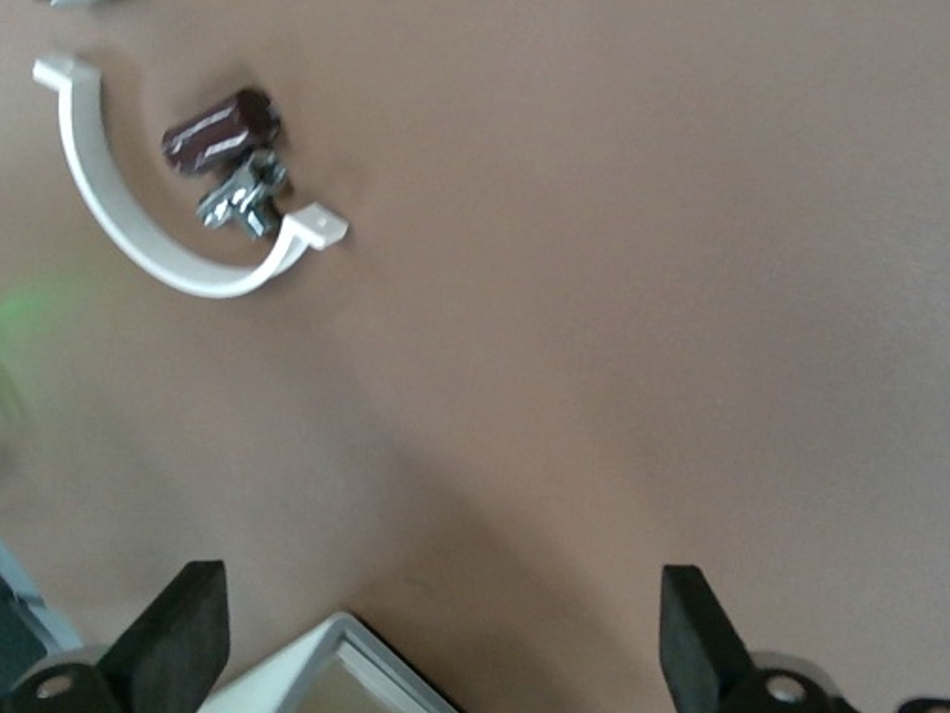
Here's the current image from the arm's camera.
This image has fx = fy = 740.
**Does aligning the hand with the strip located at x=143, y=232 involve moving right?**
no

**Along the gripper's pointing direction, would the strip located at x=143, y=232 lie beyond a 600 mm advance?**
no

